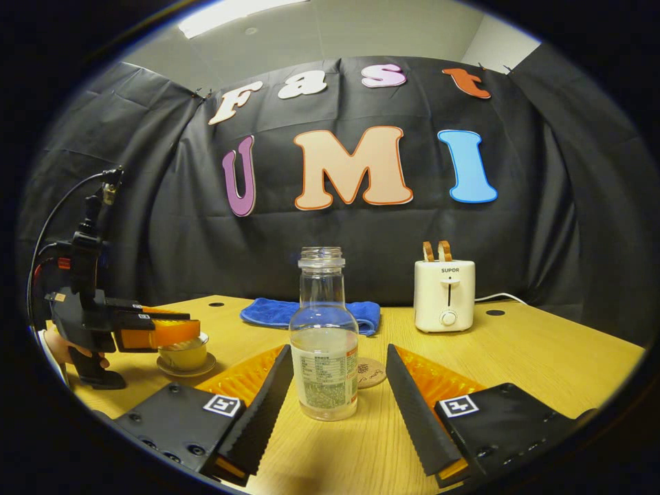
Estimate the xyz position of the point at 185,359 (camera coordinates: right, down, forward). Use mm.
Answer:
(-199, 167, 211)

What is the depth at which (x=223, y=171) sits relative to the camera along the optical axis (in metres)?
0.872

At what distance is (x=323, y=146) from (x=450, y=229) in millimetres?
548

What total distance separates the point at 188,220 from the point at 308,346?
3.494 ft

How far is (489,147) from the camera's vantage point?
550 millimetres

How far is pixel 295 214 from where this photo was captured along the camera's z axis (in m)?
0.751

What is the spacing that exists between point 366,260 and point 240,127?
3.078ft

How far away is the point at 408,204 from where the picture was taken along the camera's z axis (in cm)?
64.5

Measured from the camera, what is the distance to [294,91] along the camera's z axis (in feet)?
2.630

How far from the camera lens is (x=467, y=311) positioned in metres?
0.371

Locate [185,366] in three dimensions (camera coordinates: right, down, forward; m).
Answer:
(-0.203, 0.180, 0.209)

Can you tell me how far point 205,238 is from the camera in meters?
0.894

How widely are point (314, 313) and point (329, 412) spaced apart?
0.124m

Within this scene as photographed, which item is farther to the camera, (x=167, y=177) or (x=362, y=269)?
(x=167, y=177)

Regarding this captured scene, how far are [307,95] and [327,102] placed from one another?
0.460 feet

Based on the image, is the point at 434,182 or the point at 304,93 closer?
the point at 434,182

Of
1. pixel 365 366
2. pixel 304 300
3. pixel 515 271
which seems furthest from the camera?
pixel 515 271

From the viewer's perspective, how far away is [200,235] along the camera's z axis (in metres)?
0.905

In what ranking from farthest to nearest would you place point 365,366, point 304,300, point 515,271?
1. point 515,271
2. point 365,366
3. point 304,300

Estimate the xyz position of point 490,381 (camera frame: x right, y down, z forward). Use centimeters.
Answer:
(21.1, 20.3, 17.8)

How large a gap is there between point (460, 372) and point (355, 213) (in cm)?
58.0

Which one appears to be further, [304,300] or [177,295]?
[177,295]

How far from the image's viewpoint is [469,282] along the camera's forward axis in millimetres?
375
